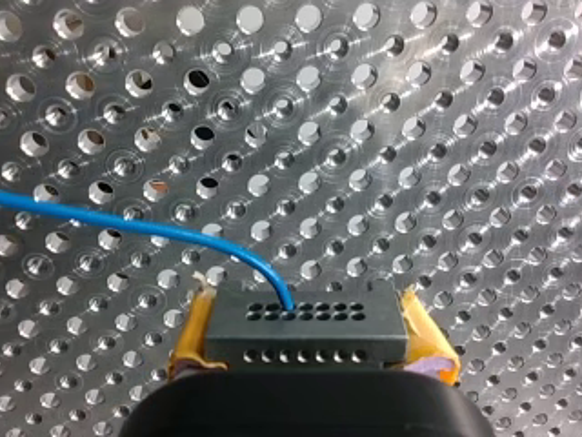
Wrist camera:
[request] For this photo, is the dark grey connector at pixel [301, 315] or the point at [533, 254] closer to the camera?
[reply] the dark grey connector at pixel [301, 315]
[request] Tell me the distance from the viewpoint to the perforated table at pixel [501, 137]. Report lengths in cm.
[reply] approximately 21.7 cm
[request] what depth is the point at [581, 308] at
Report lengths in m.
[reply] approximately 0.256 m
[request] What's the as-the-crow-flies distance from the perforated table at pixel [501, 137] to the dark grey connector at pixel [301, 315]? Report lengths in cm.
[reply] approximately 13.8 cm
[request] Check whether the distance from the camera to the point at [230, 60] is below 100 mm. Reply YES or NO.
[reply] NO
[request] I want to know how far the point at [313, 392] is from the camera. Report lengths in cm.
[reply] approximately 7.9 cm
